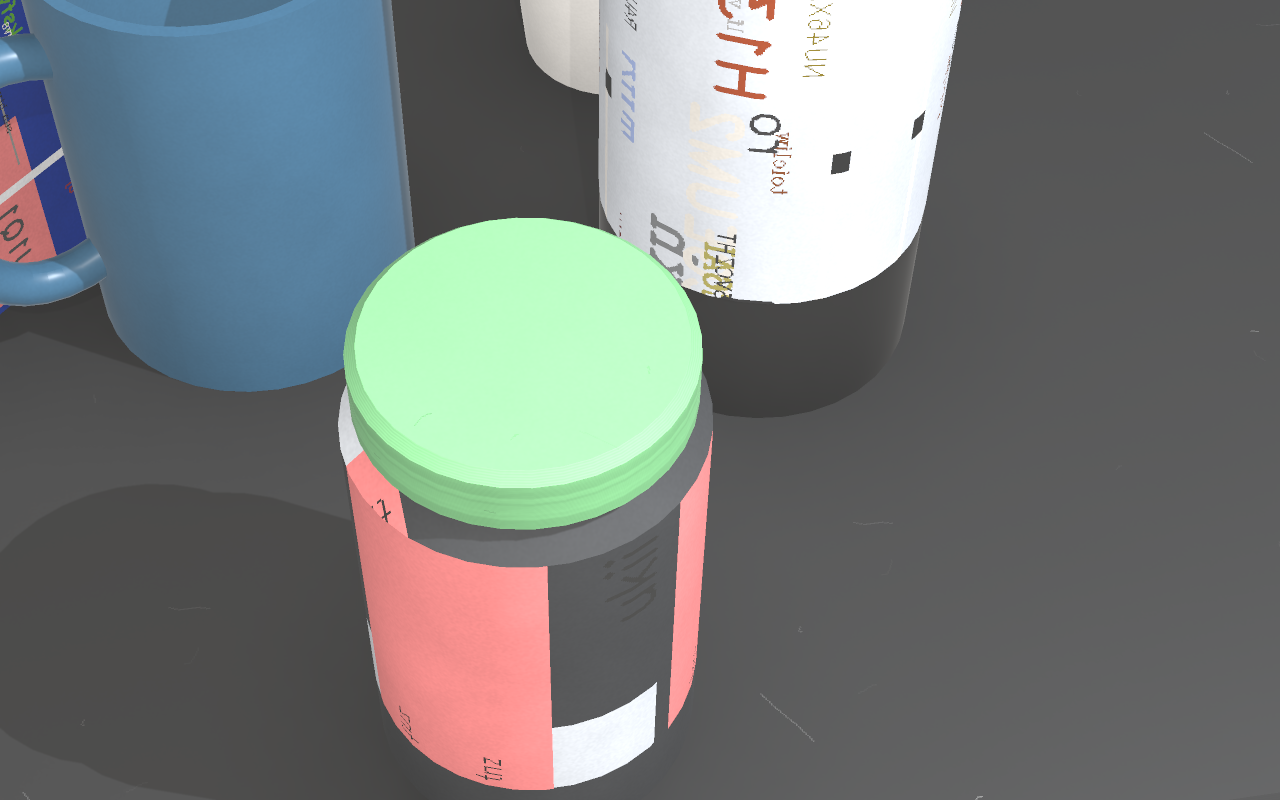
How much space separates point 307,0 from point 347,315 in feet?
0.302

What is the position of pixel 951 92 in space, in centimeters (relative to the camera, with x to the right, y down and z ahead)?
(8.5, -8.4, 55.2)

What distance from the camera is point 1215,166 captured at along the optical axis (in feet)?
1.755

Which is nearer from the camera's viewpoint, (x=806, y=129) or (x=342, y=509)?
(x=806, y=129)

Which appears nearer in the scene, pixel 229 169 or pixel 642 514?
pixel 642 514

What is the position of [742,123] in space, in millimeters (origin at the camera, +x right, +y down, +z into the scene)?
(21, -56, 406)

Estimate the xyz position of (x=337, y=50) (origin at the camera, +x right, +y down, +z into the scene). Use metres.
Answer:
(-0.062, -0.072, 0.417)

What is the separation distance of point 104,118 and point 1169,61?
297 mm

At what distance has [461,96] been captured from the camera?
547 mm

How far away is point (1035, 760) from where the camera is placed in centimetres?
42.0

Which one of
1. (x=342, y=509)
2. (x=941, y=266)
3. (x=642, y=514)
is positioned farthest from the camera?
(x=941, y=266)

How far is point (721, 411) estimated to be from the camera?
47.7 centimetres

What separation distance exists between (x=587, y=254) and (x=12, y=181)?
0.190 m

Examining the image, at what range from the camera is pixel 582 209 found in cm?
52.0

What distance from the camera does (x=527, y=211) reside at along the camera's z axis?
52.0cm

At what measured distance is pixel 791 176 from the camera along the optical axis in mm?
416

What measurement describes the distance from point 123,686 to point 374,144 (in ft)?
0.424

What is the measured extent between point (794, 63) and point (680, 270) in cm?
6.8

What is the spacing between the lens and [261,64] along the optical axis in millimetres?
406

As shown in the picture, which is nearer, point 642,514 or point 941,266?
point 642,514

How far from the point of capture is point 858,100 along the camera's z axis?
40.4 cm

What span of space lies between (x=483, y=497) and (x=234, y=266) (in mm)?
150

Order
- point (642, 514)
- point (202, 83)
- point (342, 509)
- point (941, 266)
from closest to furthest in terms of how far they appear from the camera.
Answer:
1. point (642, 514)
2. point (202, 83)
3. point (342, 509)
4. point (941, 266)
